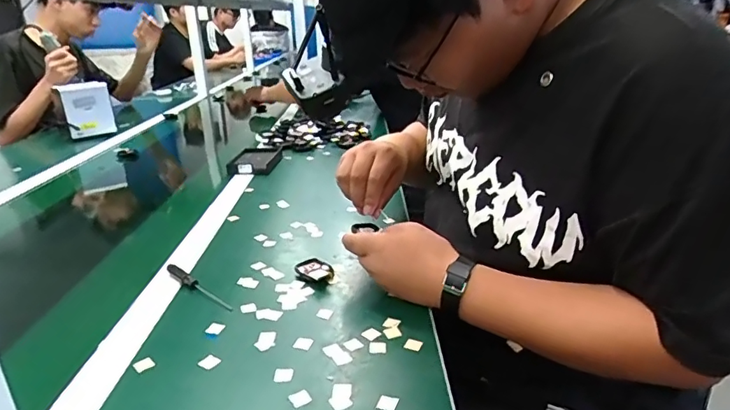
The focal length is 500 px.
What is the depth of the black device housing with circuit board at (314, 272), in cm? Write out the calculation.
Opposite edges: (294, 270), (334, 270)
Physical size ≈ 5.0 cm
Size in pixels = 334 - 294 = 40 px
Depth = focal length * physical size / size in pixels = 500 * 5.0 / 40 = 62.5 cm
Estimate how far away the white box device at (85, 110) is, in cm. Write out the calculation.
Opposite edges: (79, 82), (92, 137)
Physical size ≈ 15.9 cm
Size in pixels = sqrt((92 - 79)^2 + (137 - 82)^2) = 57 px
Depth = focal length * physical size / size in pixels = 500 * 15.9 / 57 = 139.5 cm
